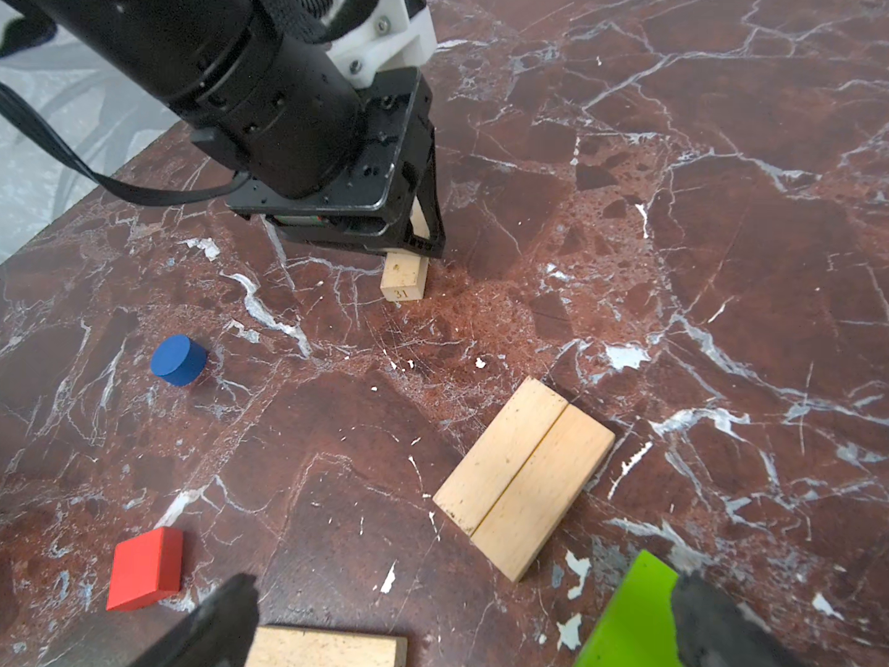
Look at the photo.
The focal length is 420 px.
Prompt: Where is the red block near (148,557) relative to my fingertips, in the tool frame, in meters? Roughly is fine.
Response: left: 0.16, down: 0.10, forward: 0.09

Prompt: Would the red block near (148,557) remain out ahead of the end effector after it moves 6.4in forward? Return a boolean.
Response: False

